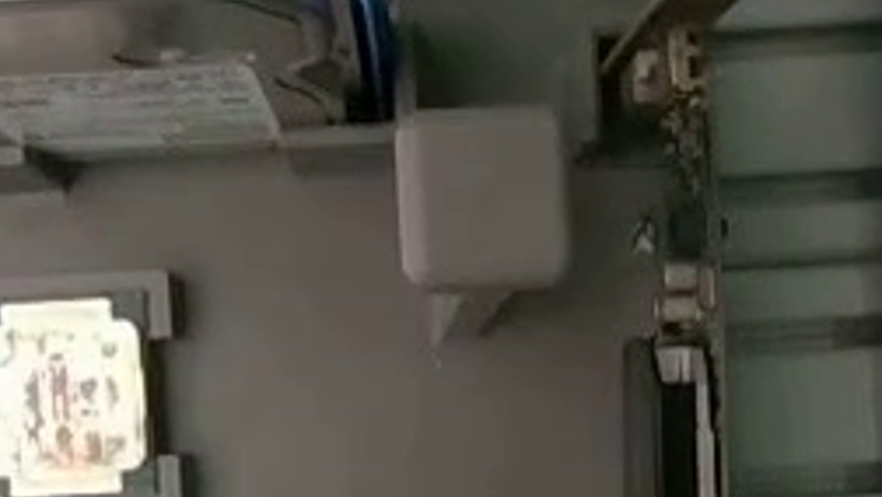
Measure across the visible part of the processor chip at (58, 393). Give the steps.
Real size ~ 4.9 cm
Edge pixels: (53, 304), (64, 496)
Apparent size = sqrt((64 - 53)**2 + (496 - 304)**2) = 192 px
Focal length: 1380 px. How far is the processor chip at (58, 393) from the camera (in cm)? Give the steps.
Distance from the camera = focal length * real size / apparent size = 1380 * 4.9 / 192 = 35.2 cm
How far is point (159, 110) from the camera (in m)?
0.297
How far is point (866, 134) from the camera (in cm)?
37.2
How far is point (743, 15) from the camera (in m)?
0.371
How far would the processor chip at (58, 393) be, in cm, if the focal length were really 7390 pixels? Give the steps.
Distance from the camera = focal length * real size / apparent size = 7390 * 4.9 / 192 = 188.6 cm
